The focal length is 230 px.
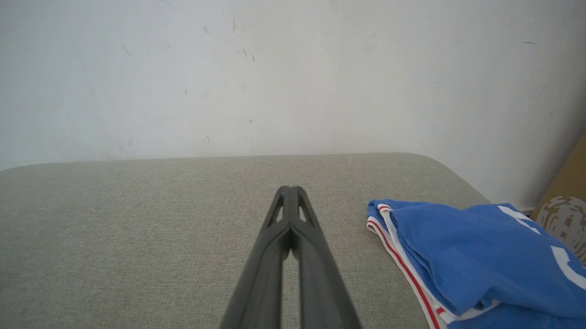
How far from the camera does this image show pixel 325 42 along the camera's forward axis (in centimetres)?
50.3

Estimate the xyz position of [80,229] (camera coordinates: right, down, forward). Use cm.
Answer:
(-27.9, 8.7, 28.7)

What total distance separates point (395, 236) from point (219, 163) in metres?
0.343

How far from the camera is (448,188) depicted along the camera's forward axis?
380 mm

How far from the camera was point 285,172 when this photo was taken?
41.7 centimetres

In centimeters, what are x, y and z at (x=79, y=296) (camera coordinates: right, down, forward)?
(-21.3, 13.4, 21.4)

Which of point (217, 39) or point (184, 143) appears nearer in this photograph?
point (217, 39)

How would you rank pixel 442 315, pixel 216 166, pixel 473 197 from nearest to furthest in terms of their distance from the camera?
pixel 442 315 → pixel 473 197 → pixel 216 166

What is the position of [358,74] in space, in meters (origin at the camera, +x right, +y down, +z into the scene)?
(0.160, -0.212, 0.536)

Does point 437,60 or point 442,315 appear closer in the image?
point 442,315

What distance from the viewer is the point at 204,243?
26.7cm

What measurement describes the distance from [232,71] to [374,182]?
1.336ft

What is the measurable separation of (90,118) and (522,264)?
0.891 metres

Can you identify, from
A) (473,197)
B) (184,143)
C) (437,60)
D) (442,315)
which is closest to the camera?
(442,315)

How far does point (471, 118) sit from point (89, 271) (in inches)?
31.81

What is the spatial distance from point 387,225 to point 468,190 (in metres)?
0.221

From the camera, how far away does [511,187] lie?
68.6 centimetres

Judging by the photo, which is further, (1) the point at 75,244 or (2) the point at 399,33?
(2) the point at 399,33

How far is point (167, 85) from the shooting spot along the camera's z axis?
0.555 m

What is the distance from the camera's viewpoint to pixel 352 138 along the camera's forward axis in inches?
24.29

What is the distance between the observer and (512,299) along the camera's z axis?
6.51 inches

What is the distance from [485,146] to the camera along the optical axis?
61.9 centimetres

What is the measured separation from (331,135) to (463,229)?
417 mm
